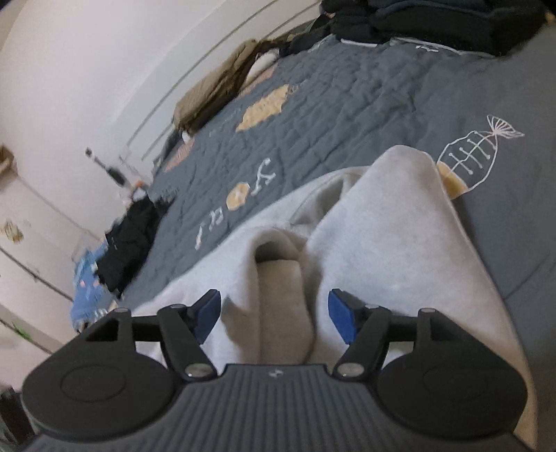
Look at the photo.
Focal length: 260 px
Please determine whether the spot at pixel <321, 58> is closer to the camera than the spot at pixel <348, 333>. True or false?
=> False.
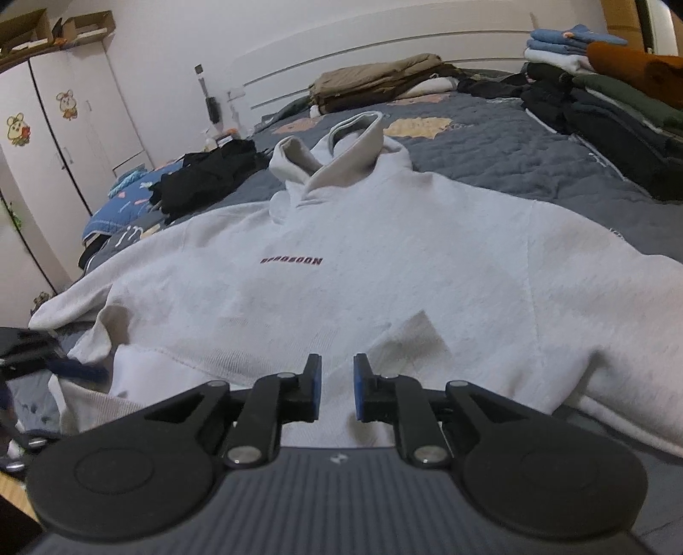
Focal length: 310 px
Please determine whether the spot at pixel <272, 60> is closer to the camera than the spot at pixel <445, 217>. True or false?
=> False.
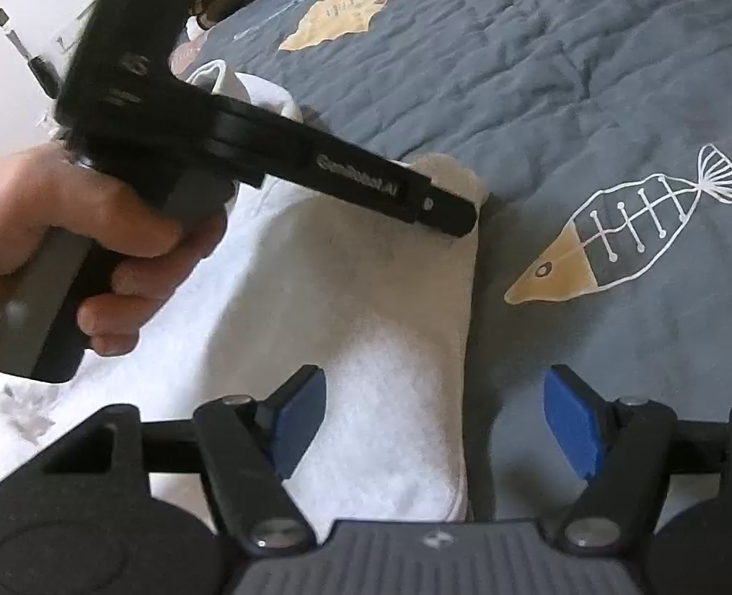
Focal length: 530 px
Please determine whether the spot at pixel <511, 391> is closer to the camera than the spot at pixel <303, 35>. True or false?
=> True.
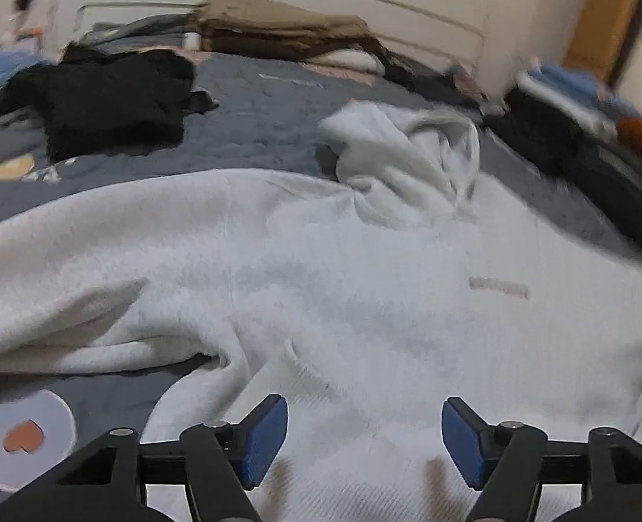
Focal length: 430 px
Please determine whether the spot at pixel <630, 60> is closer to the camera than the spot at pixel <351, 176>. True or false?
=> False.
